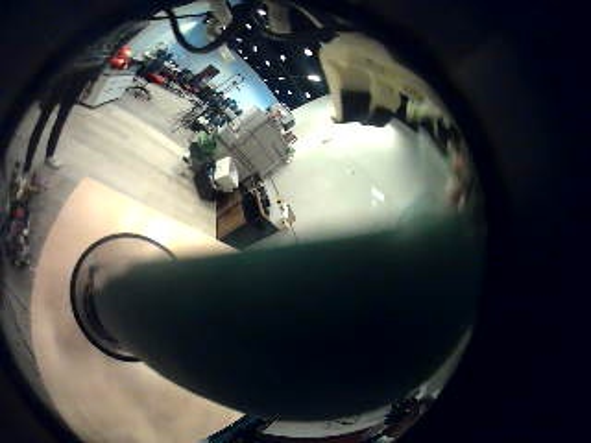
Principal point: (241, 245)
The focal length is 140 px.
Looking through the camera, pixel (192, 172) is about 1889 mm away.
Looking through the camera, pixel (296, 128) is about 1996 mm away.
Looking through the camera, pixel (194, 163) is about 1752 mm away.
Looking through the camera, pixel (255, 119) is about 1464 mm away.
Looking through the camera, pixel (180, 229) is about 470 mm away.
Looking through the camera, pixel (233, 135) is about 1533 mm away.
